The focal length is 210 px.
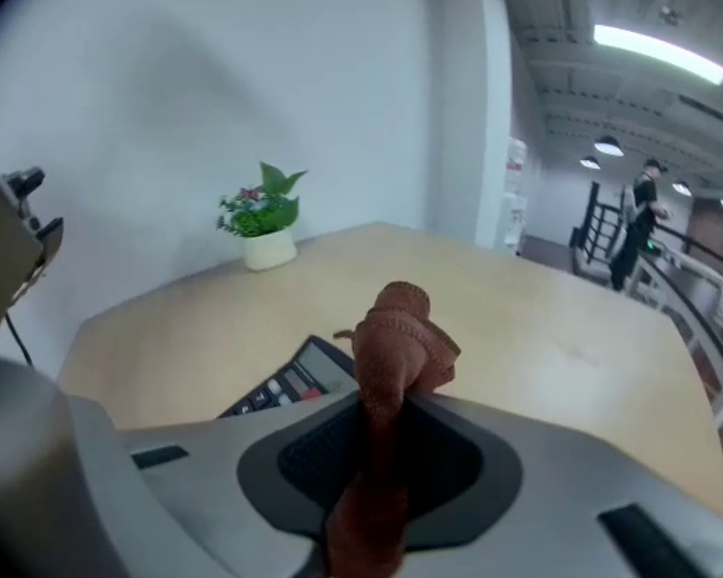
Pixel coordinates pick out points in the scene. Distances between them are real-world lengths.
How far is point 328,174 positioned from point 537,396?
0.754 metres

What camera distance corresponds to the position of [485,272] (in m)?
0.435

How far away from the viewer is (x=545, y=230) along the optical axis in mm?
3945

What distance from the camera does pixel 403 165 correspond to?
2.806ft

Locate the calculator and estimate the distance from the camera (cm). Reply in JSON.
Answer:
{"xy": [286, 383], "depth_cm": 18.3}

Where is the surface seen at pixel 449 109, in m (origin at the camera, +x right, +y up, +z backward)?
(0.442, 0.962, -0.842)

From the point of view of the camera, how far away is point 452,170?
994mm

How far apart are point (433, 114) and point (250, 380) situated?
1.292 m

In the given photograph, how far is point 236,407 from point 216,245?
0.484 meters

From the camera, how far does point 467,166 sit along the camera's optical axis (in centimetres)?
93.1

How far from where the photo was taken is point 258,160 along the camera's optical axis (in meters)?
0.490

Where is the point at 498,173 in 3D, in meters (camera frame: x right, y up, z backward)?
(0.853, 0.742, -1.059)

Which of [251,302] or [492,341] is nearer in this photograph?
[492,341]

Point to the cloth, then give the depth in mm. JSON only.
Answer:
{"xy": [393, 386], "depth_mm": 89}

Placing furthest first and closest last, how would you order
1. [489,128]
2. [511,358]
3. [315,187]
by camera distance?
[489,128]
[315,187]
[511,358]

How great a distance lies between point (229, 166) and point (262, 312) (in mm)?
404

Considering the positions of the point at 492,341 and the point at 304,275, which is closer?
the point at 492,341

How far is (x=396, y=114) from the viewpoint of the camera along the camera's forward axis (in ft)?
2.350

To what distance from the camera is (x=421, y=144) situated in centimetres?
87.8
